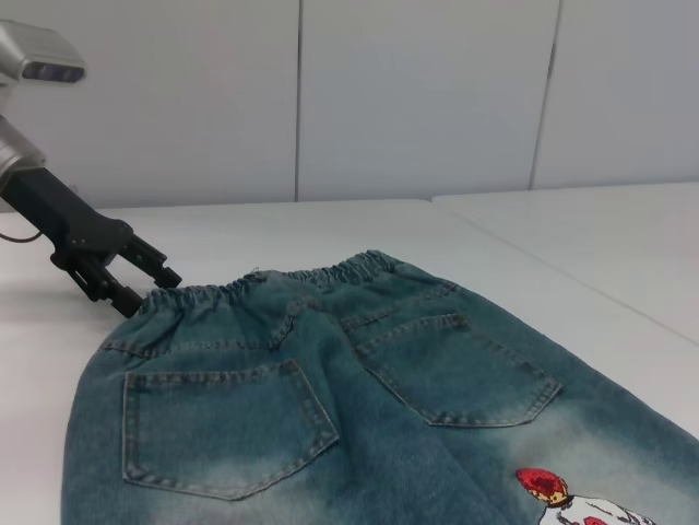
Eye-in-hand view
The spot at (x=362, y=65) is at a depth of 90.4cm.
Along the camera's viewing axis, the spot at (x=528, y=123) is 103.6cm out.
The distance from the camera to the spot at (x=163, y=247) is 72.9cm.
Measured from the camera, the closer of the spot at (x=18, y=259) and the spot at (x=35, y=198) is the spot at (x=35, y=198).
The spot at (x=279, y=387) and the spot at (x=18, y=259) are 36.2cm apart.
